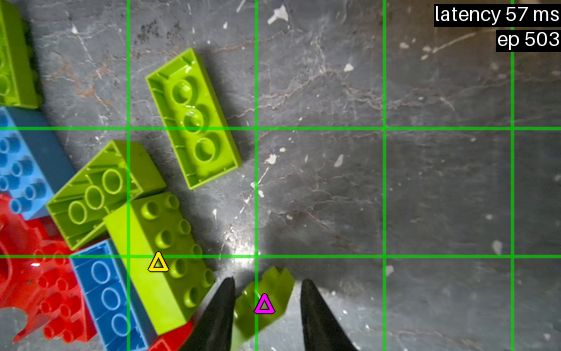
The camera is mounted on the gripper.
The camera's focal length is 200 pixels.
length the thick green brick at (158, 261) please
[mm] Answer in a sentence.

I'd say 62 mm.

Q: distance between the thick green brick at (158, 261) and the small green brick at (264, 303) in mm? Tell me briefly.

Looks like 56 mm.

